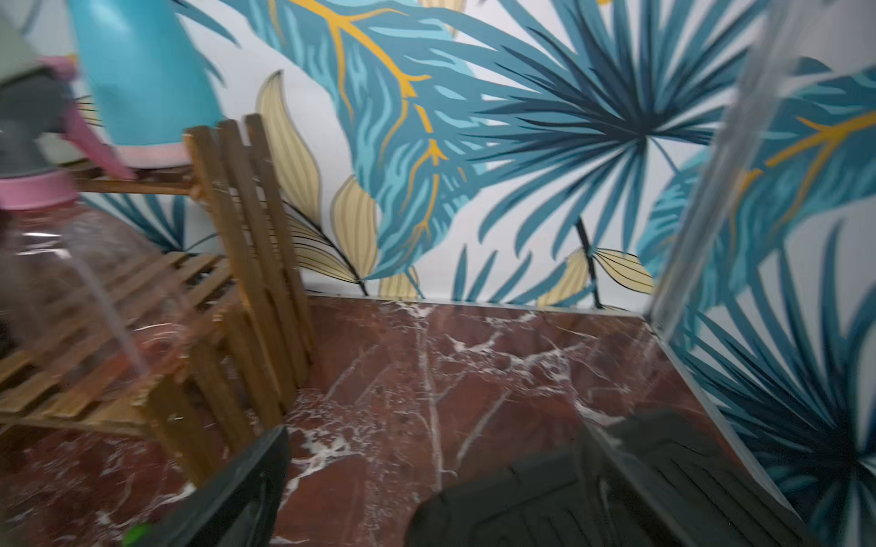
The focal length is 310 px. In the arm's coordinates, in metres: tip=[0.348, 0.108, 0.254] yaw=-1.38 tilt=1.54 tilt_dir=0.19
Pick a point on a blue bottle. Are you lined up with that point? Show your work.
Blue bottle: at (142, 79)
Going straight down, the gripper lands: below the image
Gap right in the image: about -0.206 m
Gap up in the image: about 0.190 m
Image right, in the arm's axes = (cos(yaw), sin(yaw)) = (cos(-1.38), sin(-1.38)) = (0.190, -0.982)
Image up, in the arm's axes = (-sin(yaw), cos(yaw)) = (0.982, 0.190)
Move = gap right * image right + gap up * image up = -0.206 * (0.190, -0.982) + 0.190 * (0.982, 0.190) = (0.147, 0.238) m
Target = tip + move = (0.348, 0.108) + (0.147, 0.238) = (0.495, 0.346) m
Length of the move = sqrt(0.147^2 + 0.238^2) = 0.280 m
Lined up (within 0.02 m)? 0.280 >= 0.02, so no
